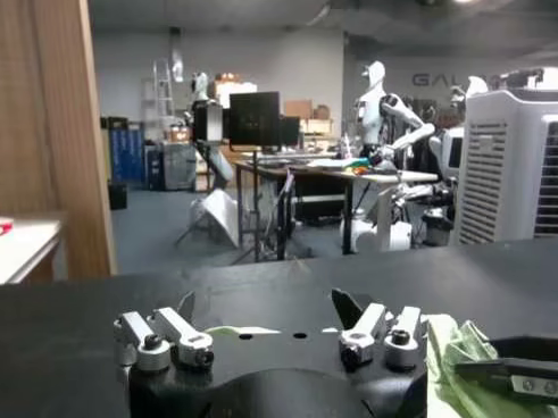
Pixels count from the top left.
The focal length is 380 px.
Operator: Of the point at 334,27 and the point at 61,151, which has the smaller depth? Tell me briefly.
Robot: Pretty sure it's the point at 61,151.
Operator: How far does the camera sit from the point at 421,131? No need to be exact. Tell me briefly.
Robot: Close to 2.7 m.
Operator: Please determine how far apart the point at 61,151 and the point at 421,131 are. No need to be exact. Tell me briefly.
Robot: Estimated: 2.4 m.
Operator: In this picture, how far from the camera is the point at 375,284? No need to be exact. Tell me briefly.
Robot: Approximately 0.6 m.
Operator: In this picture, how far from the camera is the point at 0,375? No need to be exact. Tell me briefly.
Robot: Approximately 0.3 m.
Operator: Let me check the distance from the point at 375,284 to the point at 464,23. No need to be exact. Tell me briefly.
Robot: They're about 8.7 m apart.
